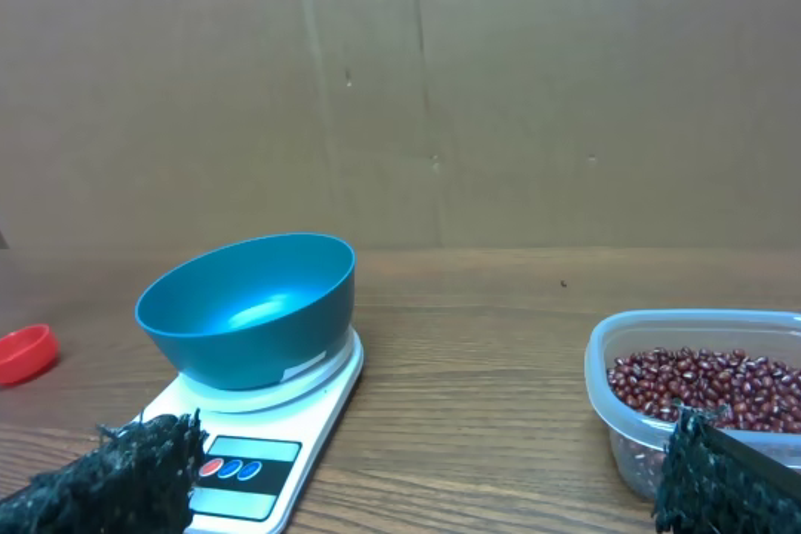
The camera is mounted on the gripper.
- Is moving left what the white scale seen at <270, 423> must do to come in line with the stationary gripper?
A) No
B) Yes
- A
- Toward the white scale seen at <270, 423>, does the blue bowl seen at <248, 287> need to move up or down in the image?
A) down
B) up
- A
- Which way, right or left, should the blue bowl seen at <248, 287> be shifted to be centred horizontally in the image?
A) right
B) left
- A
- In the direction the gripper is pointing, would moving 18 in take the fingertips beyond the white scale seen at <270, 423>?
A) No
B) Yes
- B
